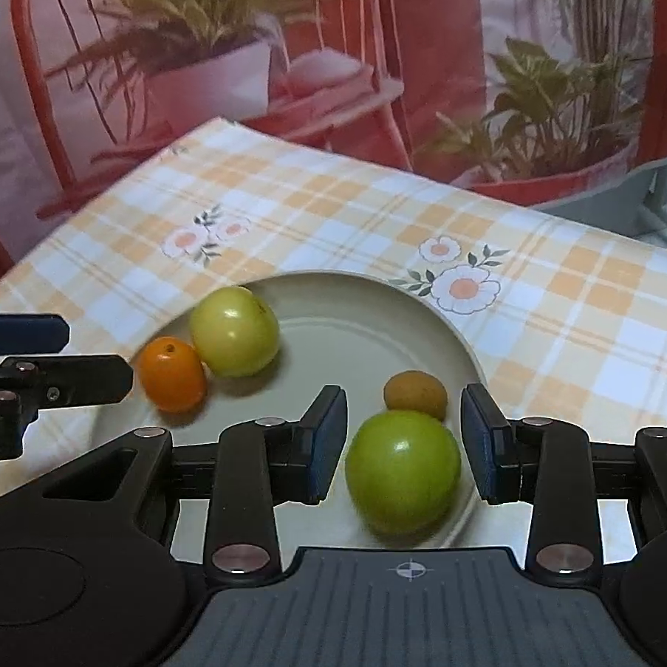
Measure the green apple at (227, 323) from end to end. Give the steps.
Physical span: about 4.7 cm
Edges: (206, 297), (263, 368)
Apparent span = sqrt((263 - 206)^2 + (368 - 297)^2) = 91 px
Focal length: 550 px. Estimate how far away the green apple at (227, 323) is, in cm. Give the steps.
Depth = focal length * physical span / apparent span = 550 * 4.7 / 91 = 28.4 cm
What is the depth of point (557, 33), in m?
0.674
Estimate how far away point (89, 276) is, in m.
0.380
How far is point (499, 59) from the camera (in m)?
0.675
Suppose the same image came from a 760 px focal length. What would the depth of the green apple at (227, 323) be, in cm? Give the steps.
Depth = focal length * physical span / apparent span = 760 * 4.7 / 91 = 39.3 cm
